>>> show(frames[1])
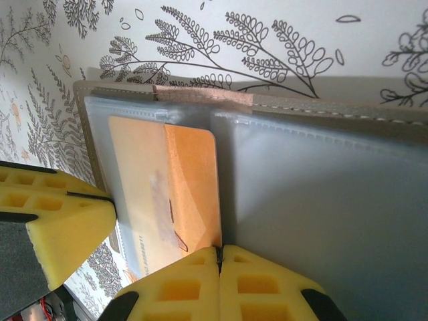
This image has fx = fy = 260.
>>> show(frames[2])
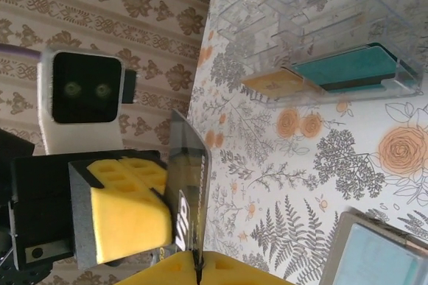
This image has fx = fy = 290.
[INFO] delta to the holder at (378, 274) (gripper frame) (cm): right by 14.8, down by 11.2, forward by 9.7
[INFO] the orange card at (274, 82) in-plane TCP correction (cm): right by 9.7, up by 0.6
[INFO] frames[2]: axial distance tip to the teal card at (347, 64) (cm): 18.4
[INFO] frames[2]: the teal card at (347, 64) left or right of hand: right
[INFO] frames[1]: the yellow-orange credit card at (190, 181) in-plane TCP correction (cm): left by 1.0, up by 2.9
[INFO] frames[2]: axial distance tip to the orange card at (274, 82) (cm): 27.7
